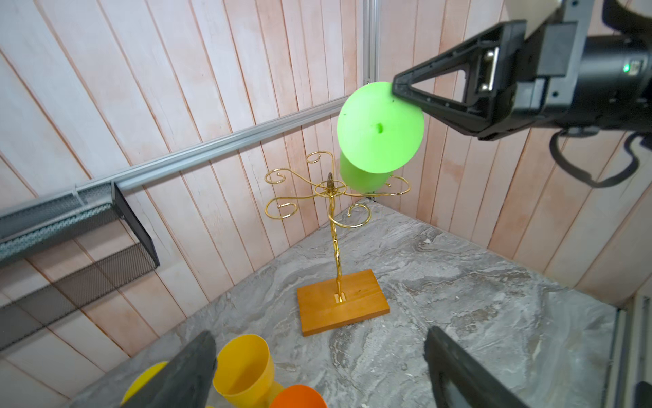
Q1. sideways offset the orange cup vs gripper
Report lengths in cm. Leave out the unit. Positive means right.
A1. -3

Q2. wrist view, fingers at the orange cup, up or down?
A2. down

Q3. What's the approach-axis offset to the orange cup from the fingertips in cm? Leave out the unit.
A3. 12

